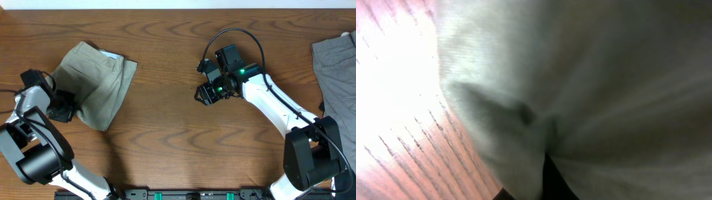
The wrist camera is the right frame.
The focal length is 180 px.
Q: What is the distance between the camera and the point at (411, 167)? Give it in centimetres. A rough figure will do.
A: The point at (411, 167) sits 9cm from the camera.
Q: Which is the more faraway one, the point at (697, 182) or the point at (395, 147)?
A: Of the point at (697, 182) and the point at (395, 147), the one with the larger depth is the point at (697, 182).
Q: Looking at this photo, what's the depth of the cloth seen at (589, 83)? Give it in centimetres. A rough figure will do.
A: The estimated depth of the cloth seen at (589, 83) from the camera is 9cm.
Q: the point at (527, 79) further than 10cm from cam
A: no
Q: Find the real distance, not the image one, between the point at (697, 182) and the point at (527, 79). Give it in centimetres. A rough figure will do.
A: Taking depth into account, the point at (697, 182) and the point at (527, 79) are 13cm apart.
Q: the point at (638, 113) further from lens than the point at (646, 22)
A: yes
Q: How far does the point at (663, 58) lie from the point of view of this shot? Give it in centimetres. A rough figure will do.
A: Looking through the camera, the point at (663, 58) is about 9cm away.
